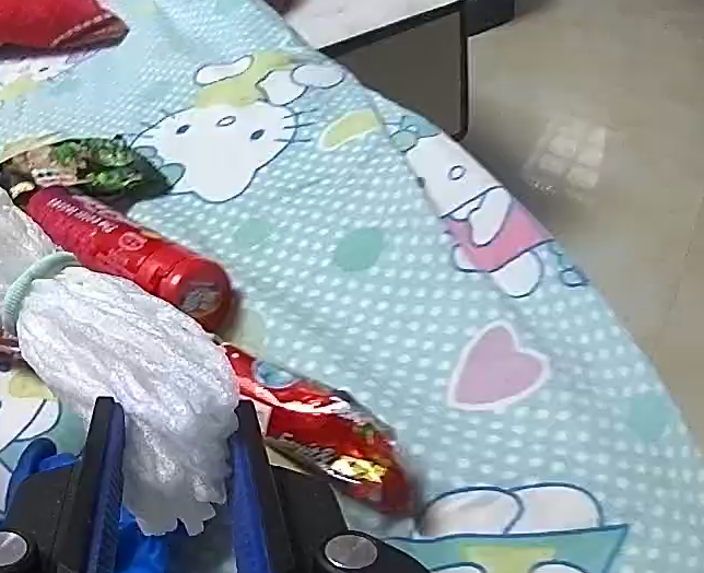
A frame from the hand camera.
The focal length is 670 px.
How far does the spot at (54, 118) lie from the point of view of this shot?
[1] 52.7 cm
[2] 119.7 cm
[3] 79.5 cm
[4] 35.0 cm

[4] 35.0 cm

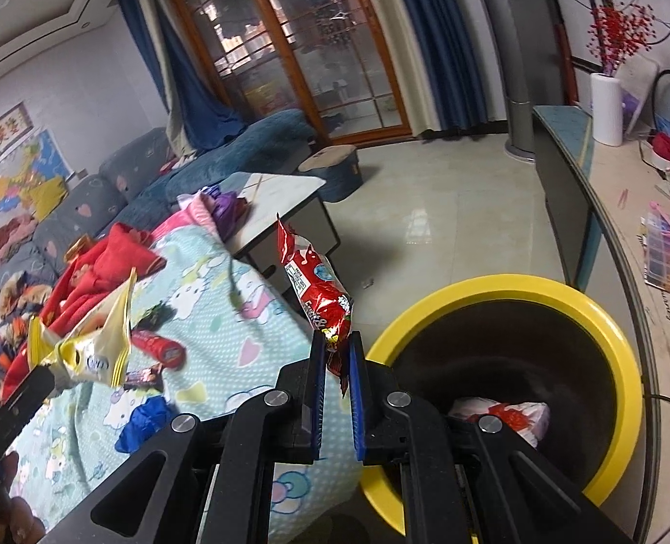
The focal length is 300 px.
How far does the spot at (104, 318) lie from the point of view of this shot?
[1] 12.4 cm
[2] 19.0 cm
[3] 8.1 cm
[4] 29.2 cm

[1] 12.4 cm

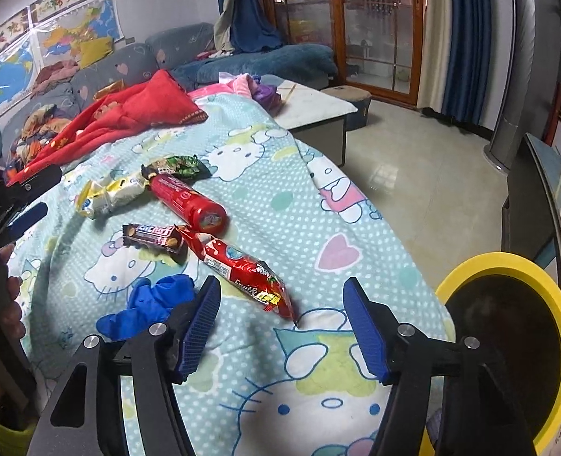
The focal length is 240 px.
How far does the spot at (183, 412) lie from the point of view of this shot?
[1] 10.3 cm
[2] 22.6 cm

[1] 10.3 cm

